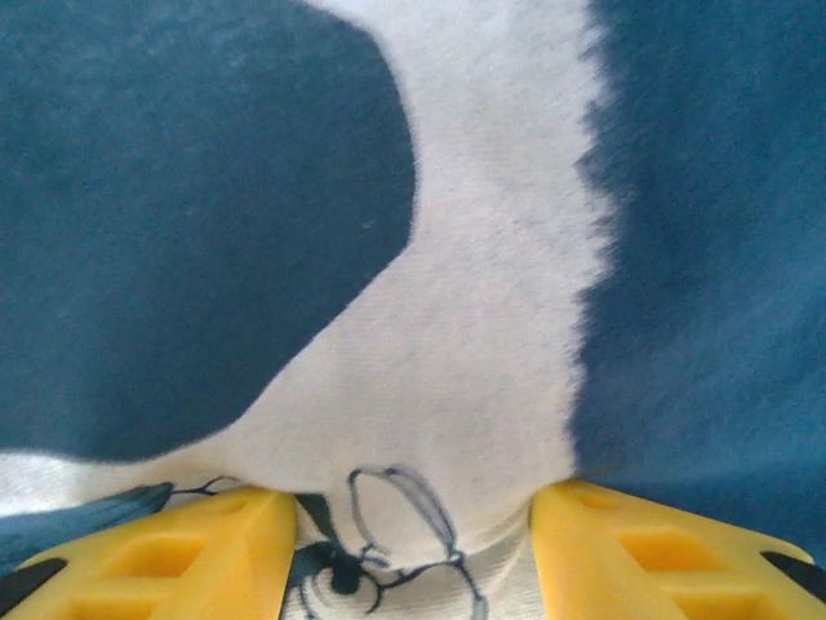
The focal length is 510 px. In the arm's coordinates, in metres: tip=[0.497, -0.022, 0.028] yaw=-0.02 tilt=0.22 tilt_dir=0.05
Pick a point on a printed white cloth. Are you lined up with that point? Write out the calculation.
Printed white cloth: at (465, 386)
Going straight down, the gripper lands at: (409, 503)
Error right in the image ≈ 0.007 m
Error up in the image ≈ 0.028 m
Image right, in the arm's axes = (cos(yaw), sin(yaw)) = (cos(-0.02), sin(-0.02)) = (1.000, -0.020)
Image up, in the arm's axes = (-sin(yaw), cos(yaw)) = (0.020, 1.000)
Move = error right × image right + error up × image up = 0.007 × (1.000, -0.020) + 0.028 × (0.020, 1.000) = (0.008, 0.028) m
New position = tip + move = (0.497, -0.022) + (0.008, 0.028) = (0.505, 0.006) m
Length of the move = √(0.008² + 0.028²) = 0.029 m
Lined up (within 0.02 m)? 0.029 ≥ 0.02, so no
